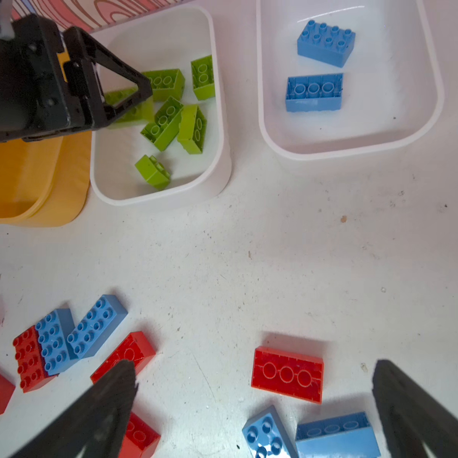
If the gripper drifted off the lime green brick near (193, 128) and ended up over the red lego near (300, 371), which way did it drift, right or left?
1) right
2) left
1
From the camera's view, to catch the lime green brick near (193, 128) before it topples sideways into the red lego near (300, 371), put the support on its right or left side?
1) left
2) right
2
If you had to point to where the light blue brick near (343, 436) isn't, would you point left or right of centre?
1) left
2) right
1
